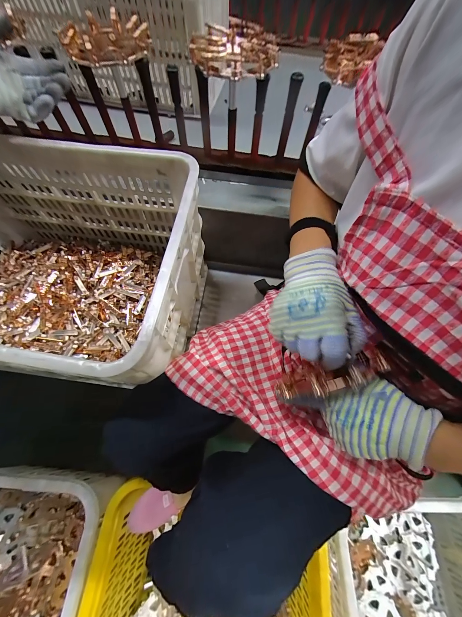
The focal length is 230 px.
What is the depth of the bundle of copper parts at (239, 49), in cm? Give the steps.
Endpoints: (188, 48), (279, 48)
Physical size ≈ 13.5 cm
Size in the image = 279 - 188 = 91 px
Distance = focal length · physical size / size in the image = 230 · 13.5 / 91 = 34.1 cm
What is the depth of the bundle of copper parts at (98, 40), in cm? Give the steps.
Endpoints: (60, 43), (148, 27)
Physical size ≈ 14.1 cm
Size in the image = √((148 - 60)² + (43 - 27)²) = 89 px
Distance = focal length · physical size / size in the image = 230 · 14.1 / 89 = 36.4 cm
